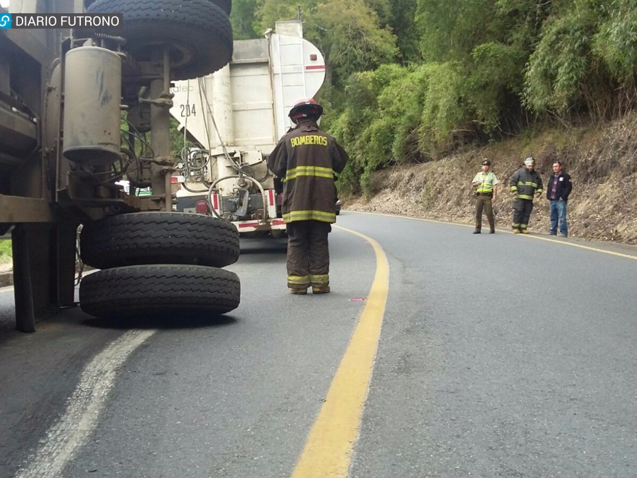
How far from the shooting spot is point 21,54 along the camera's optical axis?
452 cm

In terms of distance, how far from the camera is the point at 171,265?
490 cm

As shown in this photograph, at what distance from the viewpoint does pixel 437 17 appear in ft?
74.0

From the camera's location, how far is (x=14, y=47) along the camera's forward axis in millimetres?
4322

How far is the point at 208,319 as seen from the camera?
219 inches

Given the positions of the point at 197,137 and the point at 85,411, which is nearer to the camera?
the point at 85,411

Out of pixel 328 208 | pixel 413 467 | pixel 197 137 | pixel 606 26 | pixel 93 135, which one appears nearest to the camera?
pixel 413 467

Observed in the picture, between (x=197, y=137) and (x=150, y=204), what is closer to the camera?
(x=150, y=204)

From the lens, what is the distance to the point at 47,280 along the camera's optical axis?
5333 mm

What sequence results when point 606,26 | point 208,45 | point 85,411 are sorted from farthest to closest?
1. point 606,26
2. point 208,45
3. point 85,411

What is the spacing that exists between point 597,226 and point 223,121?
9.17 metres

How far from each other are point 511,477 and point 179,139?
1001cm

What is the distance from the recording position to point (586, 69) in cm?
1774

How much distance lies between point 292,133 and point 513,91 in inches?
671

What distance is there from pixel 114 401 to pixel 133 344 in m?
1.17

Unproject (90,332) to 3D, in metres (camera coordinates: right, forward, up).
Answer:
(-1.56, 4.96, -0.64)

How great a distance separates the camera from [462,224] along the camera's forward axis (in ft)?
68.1

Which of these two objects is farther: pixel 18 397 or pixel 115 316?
pixel 115 316

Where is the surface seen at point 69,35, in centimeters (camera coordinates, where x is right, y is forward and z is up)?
(-167, 487, 137)

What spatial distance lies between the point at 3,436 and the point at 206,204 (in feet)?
28.3

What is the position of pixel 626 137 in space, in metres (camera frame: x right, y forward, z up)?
(7.47, 17.68, 2.46)

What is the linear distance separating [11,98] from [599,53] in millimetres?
14905

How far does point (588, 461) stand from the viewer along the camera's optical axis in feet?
9.17
